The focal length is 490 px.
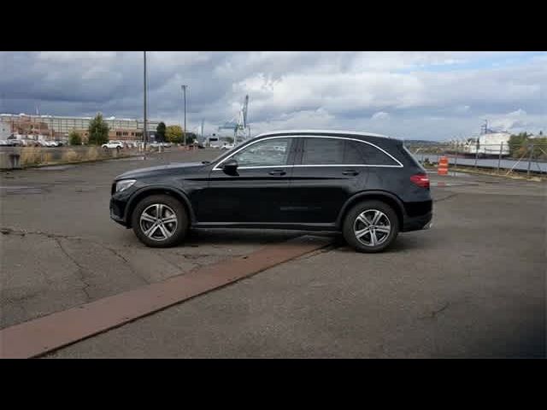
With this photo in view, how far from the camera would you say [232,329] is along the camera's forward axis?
4086 millimetres

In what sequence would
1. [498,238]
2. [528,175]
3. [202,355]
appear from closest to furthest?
[202,355], [498,238], [528,175]

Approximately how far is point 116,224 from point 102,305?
174 inches

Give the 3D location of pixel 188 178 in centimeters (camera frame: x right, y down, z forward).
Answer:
(-123, -39, 707)

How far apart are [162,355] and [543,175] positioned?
2580cm

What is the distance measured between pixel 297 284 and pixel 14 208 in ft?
25.0

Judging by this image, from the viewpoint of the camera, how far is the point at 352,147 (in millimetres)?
7227

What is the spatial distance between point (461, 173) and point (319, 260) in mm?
24488

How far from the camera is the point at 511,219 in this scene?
1034 centimetres

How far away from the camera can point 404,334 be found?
13.2 ft

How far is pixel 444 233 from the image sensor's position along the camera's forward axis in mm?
8695

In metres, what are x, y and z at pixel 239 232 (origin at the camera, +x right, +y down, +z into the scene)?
(-0.58, 0.48, 8.38)

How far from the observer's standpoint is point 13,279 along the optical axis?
17.3ft

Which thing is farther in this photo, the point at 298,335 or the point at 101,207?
the point at 101,207

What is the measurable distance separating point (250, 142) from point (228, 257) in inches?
69.3

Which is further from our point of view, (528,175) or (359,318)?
(528,175)

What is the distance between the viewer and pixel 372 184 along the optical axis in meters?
7.01

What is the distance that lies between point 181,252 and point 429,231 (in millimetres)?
4660

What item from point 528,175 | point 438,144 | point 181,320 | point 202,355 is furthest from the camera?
point 438,144

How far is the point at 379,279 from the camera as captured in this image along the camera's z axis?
18.6ft

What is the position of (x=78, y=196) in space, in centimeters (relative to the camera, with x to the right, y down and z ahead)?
(-521, -22, 1301)

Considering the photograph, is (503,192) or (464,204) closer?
(464,204)

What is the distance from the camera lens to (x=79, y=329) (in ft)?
13.1
